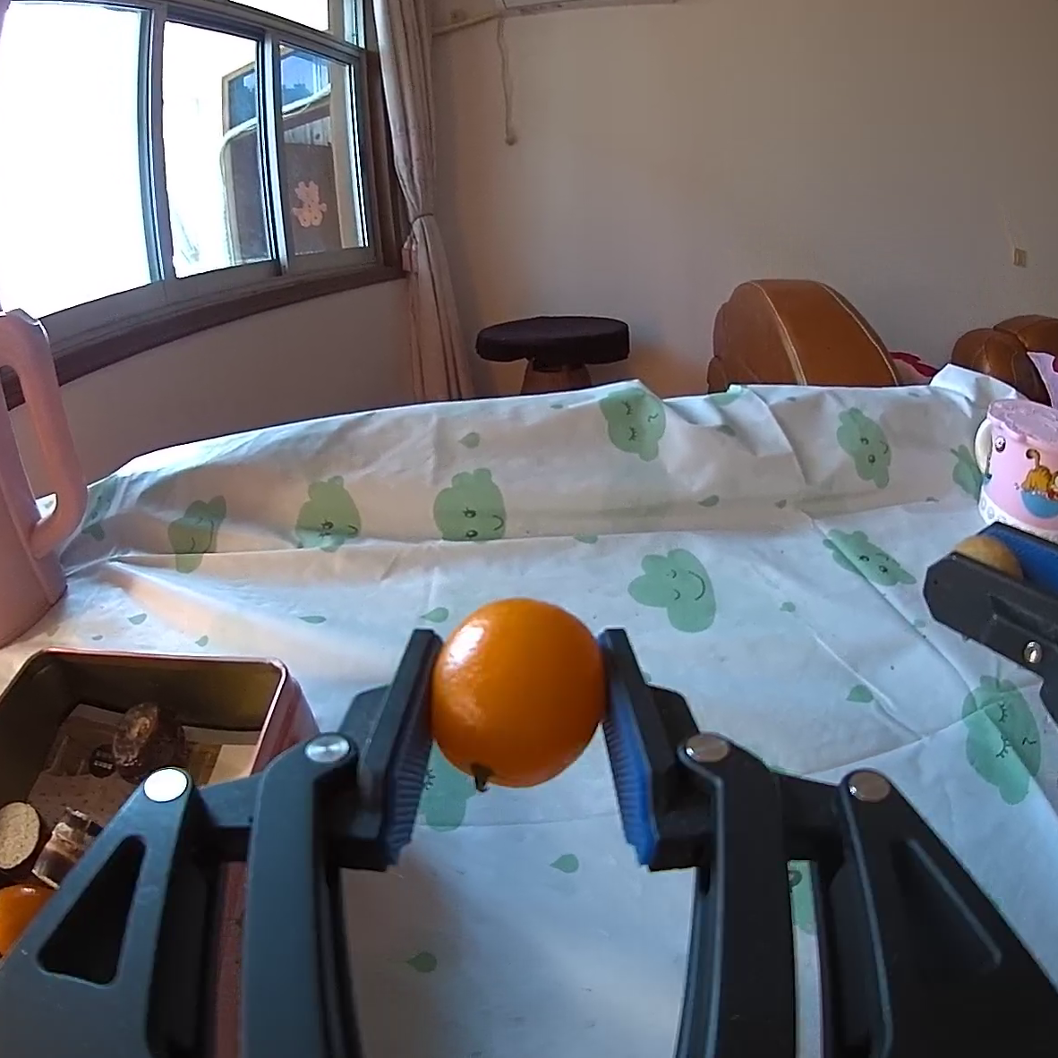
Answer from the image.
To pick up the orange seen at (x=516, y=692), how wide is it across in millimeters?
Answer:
around 33 mm
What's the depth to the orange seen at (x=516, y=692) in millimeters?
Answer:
around 93 mm
